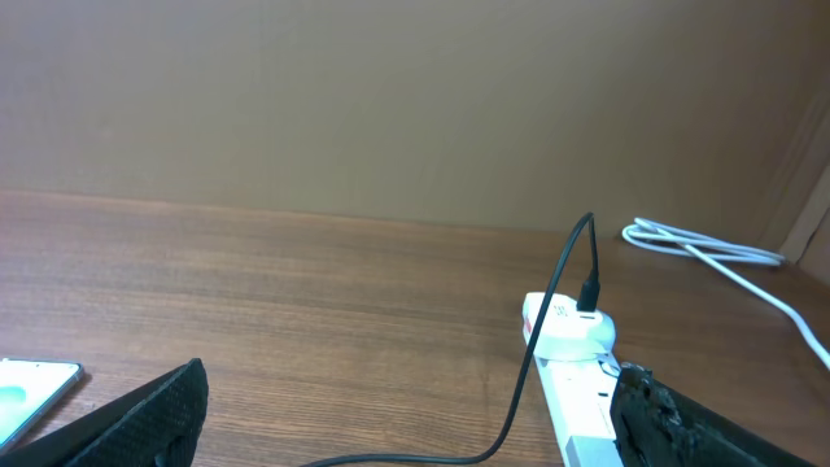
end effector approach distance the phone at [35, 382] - 6.3 in.
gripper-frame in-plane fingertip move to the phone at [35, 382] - 11.0 in left and 6.2 in down.
